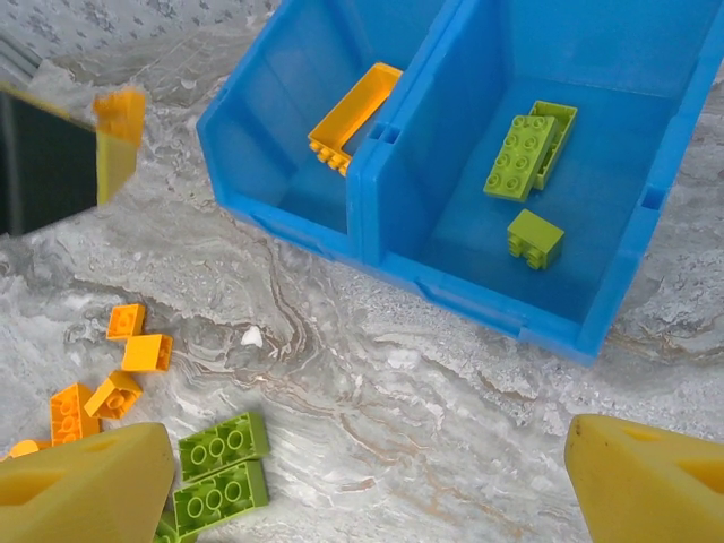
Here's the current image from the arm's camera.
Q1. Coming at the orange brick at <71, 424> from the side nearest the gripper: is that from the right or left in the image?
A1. right

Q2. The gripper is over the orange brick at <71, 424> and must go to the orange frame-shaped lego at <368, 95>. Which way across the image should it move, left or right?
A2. right

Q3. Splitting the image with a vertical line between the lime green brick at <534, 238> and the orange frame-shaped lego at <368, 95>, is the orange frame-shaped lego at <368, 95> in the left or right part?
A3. left

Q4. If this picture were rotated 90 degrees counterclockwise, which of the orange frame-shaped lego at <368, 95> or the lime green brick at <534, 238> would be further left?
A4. the orange frame-shaped lego

